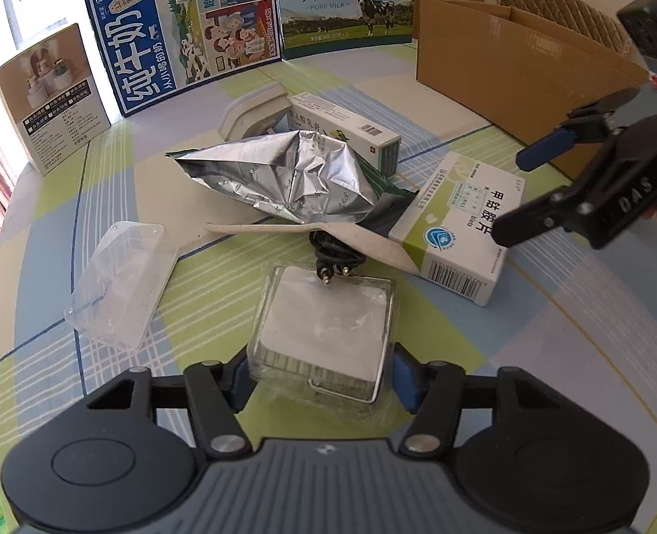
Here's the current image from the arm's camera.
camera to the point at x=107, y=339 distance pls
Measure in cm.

Its depth is about 18cm.

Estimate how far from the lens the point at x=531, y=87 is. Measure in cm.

It's 25cm away.

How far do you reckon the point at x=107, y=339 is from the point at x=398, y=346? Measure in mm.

Looks like 184mm.

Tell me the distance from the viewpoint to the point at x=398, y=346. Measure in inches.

Depth: 5in.

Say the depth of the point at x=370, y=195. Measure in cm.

I'd say 19cm.

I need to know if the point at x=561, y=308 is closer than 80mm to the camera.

no

